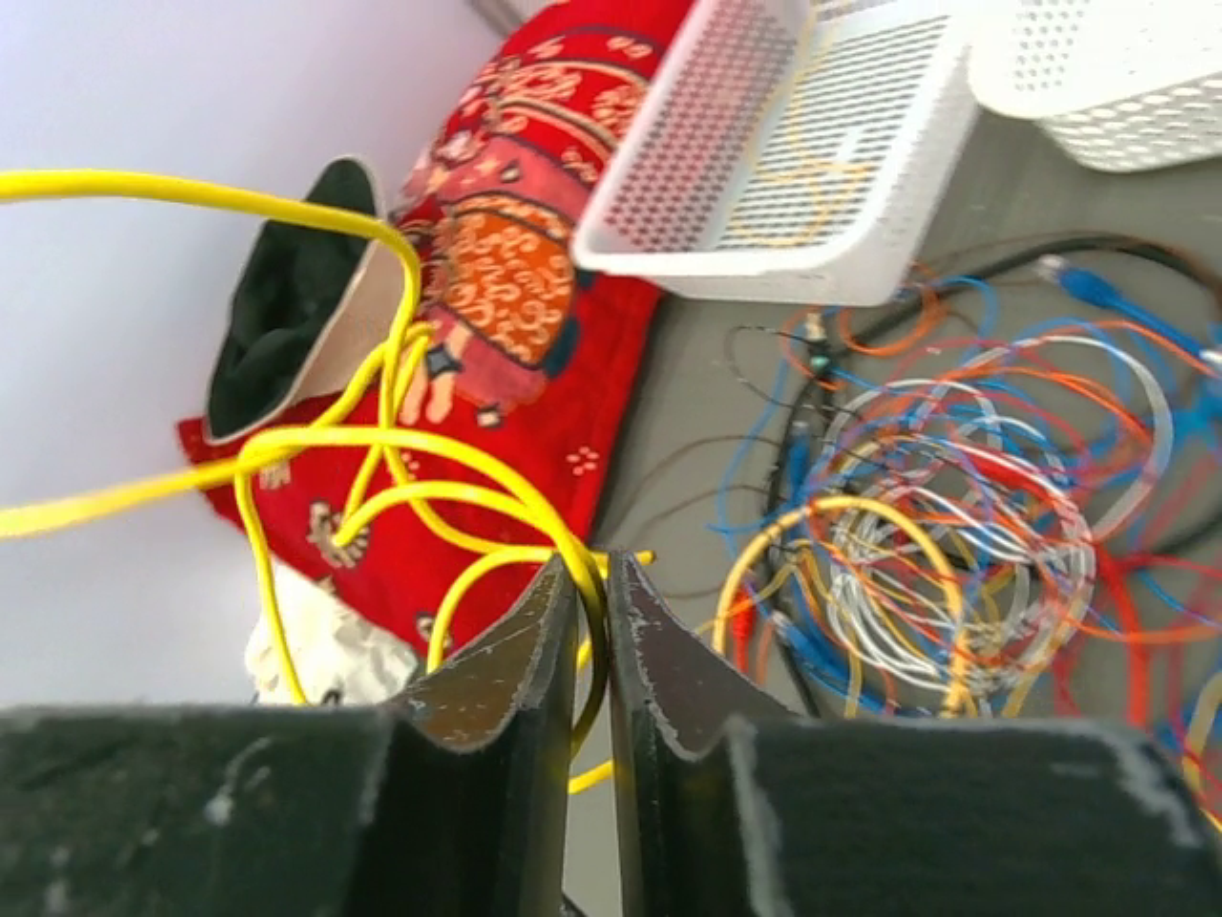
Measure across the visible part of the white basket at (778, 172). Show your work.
Real size ≈ 25.0 cm
Opposite edges: (617, 152), (957, 152)
Apparent size = 957 − 617 = 340 px
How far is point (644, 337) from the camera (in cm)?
64.6
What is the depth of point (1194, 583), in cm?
32.4
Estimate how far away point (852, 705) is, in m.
0.40
